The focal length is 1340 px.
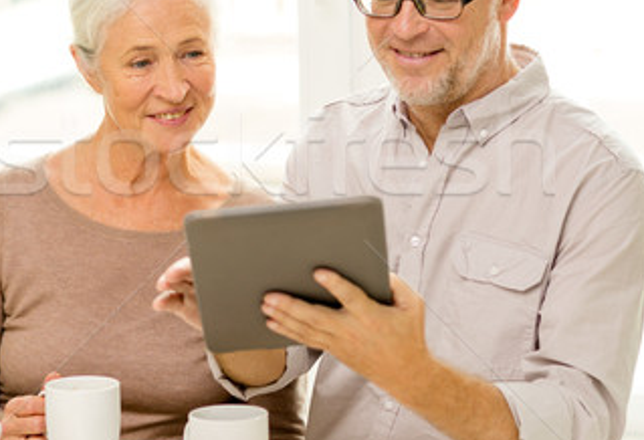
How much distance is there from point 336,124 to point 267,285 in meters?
0.66

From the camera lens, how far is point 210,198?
2.02 m

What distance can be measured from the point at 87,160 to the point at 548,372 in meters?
0.77

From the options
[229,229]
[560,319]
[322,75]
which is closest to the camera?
[229,229]

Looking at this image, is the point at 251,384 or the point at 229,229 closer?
the point at 229,229

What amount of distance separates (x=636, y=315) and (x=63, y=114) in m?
1.44

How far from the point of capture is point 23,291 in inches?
77.2

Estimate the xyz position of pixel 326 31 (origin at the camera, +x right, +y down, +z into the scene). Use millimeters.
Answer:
(8, -374, 2641)

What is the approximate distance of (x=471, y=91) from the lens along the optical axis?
1.96m

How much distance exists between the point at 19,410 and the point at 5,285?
1.12 feet

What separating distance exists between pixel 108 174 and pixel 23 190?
5.1 inches

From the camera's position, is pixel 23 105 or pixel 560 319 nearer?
pixel 560 319

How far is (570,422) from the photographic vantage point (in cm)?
162

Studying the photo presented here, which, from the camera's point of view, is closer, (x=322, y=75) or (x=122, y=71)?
(x=122, y=71)

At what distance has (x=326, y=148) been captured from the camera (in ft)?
6.76

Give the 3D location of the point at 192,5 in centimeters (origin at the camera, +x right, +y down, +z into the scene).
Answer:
(-19, -32, 198)

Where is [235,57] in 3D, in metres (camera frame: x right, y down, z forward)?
(-0.18, -0.34, 2.76)

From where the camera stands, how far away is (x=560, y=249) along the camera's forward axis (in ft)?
6.05

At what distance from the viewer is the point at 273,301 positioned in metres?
1.47

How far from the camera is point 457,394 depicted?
1597mm

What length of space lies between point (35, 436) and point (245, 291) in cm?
39

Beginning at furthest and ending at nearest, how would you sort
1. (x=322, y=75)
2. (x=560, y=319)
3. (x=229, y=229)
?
(x=322, y=75) → (x=560, y=319) → (x=229, y=229)

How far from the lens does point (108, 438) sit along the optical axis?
5.24ft
